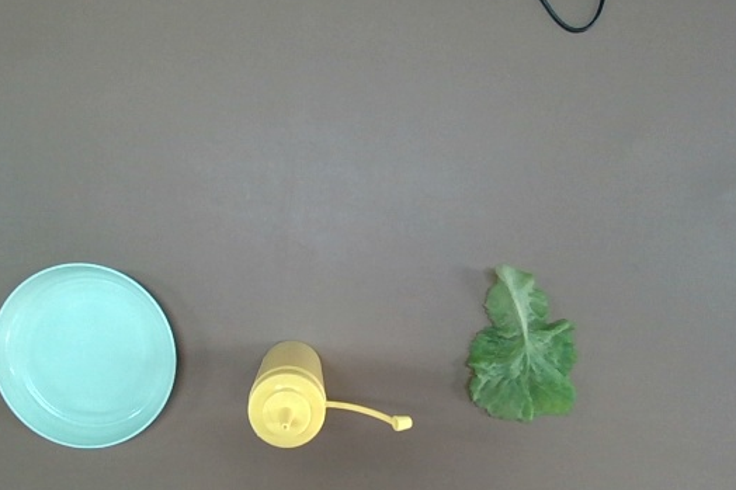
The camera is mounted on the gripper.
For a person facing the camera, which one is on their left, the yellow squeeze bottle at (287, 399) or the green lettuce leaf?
the green lettuce leaf
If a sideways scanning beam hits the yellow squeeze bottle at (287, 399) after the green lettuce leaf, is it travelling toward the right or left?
left
